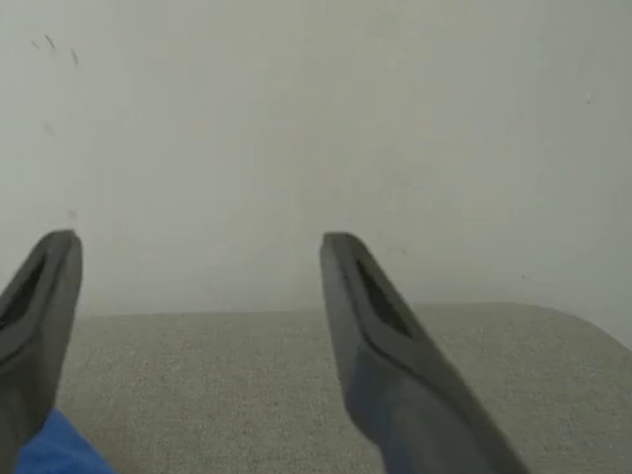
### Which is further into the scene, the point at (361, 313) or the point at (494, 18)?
The point at (494, 18) is the farther one.

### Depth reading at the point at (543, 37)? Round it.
It's 0.54 m away.

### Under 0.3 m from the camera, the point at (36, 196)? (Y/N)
N.

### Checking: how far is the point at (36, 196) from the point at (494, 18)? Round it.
Roughly 0.43 m in a straight line.

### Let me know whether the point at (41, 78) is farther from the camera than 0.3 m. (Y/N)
Y.

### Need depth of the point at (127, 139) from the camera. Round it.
I'd say 0.55 m.

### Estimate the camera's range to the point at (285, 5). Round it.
0.51 m, roughly.

